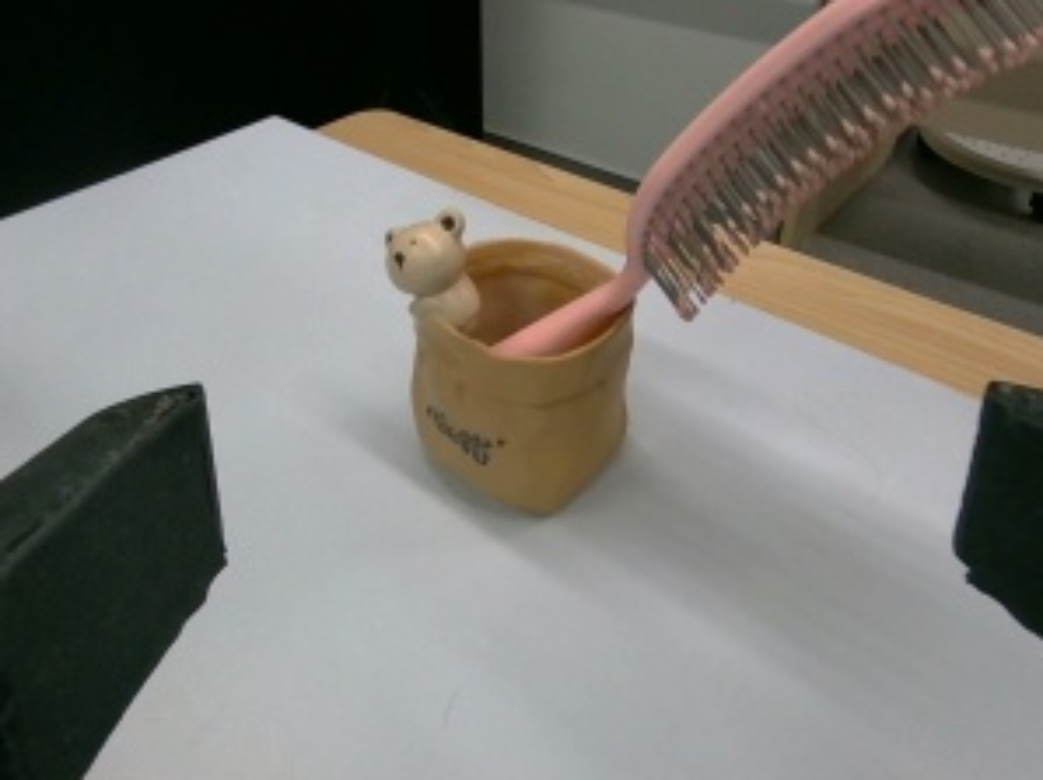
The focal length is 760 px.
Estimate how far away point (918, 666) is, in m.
0.236
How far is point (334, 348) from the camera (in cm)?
37.1
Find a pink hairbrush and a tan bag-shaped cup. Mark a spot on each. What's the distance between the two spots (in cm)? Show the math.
Pink hairbrush: pixel (820, 120), depth: about 18.7 cm
Tan bag-shaped cup: pixel (523, 407), depth: about 25.1 cm
Gap in the image plane: about 10.4 cm
Depth gap = 25.1 - 18.7 = 6.4 cm
Distance = sqrt(gap in the image plane^2 + depth gap^2) = sqrt(10.4^2 + 6.4^2) = 12.2 cm
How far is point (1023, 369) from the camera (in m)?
0.374
